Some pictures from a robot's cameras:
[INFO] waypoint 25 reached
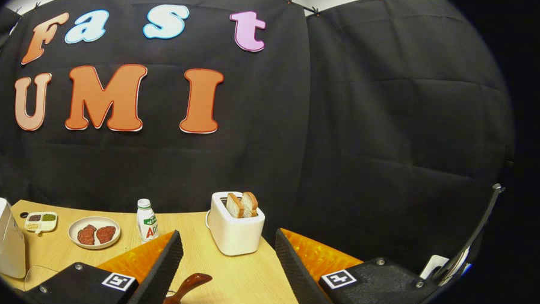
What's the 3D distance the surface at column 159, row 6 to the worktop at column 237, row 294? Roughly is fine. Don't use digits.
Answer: one hundred twenty-six centimetres
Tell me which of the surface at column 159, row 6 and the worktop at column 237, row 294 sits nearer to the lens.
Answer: the worktop at column 237, row 294
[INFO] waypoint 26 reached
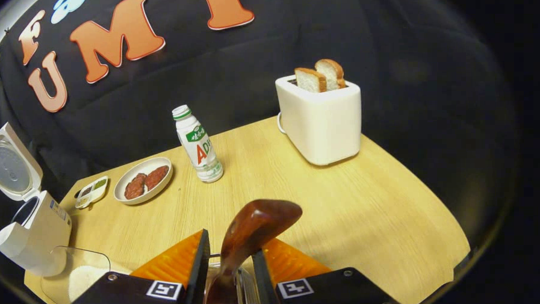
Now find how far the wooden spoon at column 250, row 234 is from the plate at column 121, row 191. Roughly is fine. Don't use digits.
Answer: fifty-six centimetres
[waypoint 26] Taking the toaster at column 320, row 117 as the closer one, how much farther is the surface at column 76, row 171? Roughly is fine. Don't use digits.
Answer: thirty-five centimetres
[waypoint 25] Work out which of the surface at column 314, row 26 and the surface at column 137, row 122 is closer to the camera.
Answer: the surface at column 137, row 122
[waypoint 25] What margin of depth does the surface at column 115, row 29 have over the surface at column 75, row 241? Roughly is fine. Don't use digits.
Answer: sixteen centimetres
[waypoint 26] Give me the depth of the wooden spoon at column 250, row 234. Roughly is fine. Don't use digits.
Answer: nine centimetres
